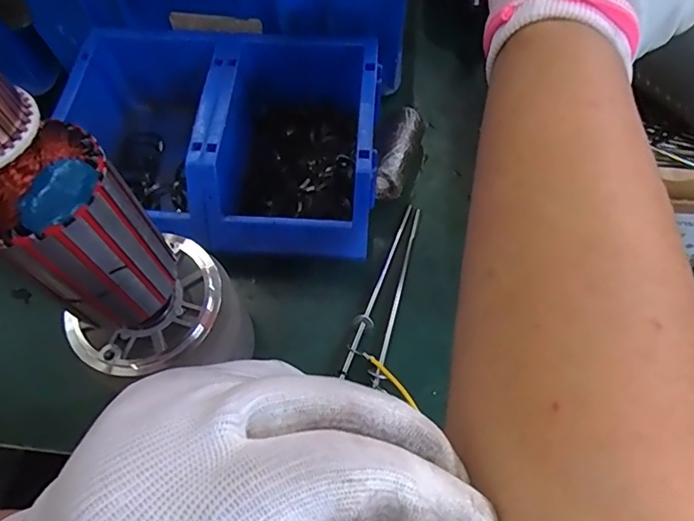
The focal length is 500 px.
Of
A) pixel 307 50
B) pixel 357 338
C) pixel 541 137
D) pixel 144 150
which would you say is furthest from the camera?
pixel 144 150

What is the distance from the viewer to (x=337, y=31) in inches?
14.33

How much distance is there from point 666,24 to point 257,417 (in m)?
0.24

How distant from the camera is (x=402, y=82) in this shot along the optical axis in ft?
1.41

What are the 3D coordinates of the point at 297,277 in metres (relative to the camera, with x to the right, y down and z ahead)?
(-0.035, 0.012, 0.351)

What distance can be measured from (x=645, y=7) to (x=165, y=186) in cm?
32.8

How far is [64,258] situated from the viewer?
17.8cm

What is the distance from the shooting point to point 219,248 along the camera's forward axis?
33.7 centimetres

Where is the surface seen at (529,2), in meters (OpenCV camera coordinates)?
(0.068, -0.096, 0.188)

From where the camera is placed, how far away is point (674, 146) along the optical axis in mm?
355

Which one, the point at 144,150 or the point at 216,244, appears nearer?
the point at 216,244

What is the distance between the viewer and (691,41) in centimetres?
32.9

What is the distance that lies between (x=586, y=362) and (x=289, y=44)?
33.1 cm

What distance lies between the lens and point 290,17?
0.36 m

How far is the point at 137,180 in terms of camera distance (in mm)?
392

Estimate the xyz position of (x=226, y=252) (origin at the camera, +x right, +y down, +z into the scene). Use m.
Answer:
(-0.081, -0.005, 0.339)

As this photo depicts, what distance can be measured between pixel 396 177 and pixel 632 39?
0.18m

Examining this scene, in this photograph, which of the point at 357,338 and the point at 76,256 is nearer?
the point at 76,256

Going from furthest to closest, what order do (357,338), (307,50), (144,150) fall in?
1. (144,150)
2. (307,50)
3. (357,338)

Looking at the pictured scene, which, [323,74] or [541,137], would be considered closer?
[541,137]

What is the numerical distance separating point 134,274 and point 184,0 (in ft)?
0.85

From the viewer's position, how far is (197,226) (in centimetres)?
32.9

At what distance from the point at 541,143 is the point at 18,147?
0.525ft
